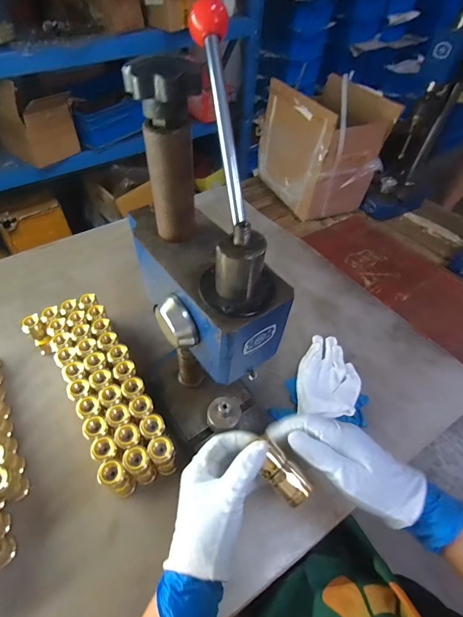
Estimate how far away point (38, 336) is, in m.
0.536
